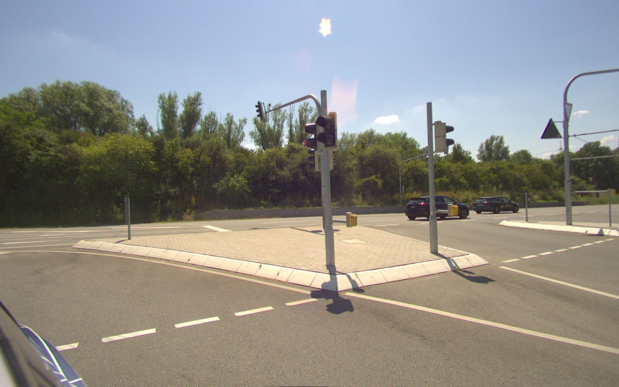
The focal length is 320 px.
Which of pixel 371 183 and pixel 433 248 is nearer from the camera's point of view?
pixel 433 248

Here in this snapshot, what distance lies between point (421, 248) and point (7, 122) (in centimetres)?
3675

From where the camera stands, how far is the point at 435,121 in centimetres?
671

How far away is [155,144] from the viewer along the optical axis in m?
28.8

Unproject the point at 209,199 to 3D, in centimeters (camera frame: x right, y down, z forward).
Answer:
(-903, 66, 3046)

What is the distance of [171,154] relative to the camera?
31.7 metres

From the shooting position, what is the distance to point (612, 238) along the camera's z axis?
367 inches

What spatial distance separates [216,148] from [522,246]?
2849 centimetres

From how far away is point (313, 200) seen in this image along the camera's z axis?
3406 centimetres

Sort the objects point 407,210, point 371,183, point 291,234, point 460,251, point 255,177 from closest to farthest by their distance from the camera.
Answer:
point 460,251, point 291,234, point 407,210, point 255,177, point 371,183

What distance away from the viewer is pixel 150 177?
1238 inches

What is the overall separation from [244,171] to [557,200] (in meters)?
54.5

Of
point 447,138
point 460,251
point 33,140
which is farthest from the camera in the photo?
point 33,140

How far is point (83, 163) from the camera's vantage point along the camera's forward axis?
2436cm

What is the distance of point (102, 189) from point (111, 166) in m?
3.29

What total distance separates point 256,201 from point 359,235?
2355 cm

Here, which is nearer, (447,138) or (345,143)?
(447,138)

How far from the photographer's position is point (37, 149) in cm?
2645

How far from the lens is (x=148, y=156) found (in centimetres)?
2689

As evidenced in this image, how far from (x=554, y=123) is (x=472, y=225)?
17.1 ft

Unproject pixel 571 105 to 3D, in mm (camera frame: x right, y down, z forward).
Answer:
(9936, -3130, 11973)

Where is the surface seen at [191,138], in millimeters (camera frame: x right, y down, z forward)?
(-12259, -5661, 34817)

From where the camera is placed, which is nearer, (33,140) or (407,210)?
(407,210)
